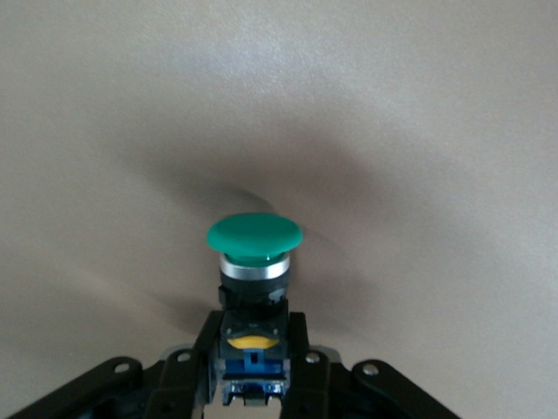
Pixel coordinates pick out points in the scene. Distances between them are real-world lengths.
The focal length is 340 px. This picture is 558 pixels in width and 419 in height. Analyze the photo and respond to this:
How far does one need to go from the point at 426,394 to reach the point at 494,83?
0.124m

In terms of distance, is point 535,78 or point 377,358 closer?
point 535,78

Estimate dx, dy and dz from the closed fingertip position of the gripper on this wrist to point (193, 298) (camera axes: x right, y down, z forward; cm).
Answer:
(-3.4, -1.5, 0.8)

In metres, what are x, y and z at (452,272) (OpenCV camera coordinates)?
(0.083, 0.030, 0.163)

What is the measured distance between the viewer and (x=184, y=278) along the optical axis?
16.9 centimetres

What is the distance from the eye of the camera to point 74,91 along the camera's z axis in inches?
5.75

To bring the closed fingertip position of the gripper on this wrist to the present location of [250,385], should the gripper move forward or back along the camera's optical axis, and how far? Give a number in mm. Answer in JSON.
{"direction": "back", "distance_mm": 20}

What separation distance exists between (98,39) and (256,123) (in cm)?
7.4

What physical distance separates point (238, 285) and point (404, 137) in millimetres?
95

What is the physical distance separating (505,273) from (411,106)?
0.308 ft

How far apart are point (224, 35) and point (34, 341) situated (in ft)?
0.615

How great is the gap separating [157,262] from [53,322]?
71 millimetres

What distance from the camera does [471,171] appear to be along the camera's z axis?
14.9cm

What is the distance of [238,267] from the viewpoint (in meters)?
0.133

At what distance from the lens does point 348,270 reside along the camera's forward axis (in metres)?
0.164

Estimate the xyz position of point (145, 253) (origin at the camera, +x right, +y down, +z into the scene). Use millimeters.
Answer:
(-67, 21, 166)

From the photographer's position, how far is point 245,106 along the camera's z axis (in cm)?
14.5

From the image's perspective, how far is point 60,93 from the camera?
0.147 m

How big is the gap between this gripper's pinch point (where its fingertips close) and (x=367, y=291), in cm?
5.7

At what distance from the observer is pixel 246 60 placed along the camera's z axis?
0.460 feet

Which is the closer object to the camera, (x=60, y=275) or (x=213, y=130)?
(x=213, y=130)

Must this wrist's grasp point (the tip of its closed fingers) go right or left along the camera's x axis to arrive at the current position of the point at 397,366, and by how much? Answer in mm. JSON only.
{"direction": "right", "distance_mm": 73}

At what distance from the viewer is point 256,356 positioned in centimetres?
14.0

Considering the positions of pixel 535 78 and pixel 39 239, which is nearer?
pixel 535 78

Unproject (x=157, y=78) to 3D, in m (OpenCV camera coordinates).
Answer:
(-0.053, -0.057, 0.143)
